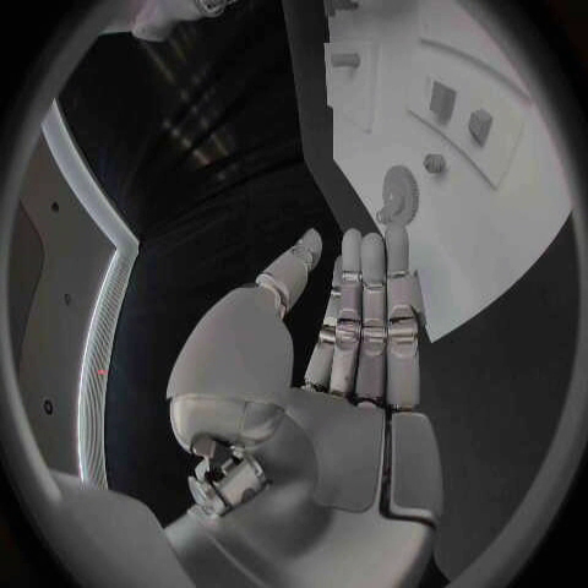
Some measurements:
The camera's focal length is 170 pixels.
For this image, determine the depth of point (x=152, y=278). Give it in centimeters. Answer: ~108.5 centimeters.
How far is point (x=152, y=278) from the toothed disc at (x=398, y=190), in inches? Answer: ~63.5 inches.
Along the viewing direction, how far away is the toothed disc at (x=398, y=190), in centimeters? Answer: ~16.0 centimeters.
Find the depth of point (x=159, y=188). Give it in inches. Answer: ~43.3 inches.
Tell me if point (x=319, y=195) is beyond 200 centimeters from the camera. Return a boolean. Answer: False
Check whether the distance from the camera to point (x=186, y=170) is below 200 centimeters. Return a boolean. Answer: True
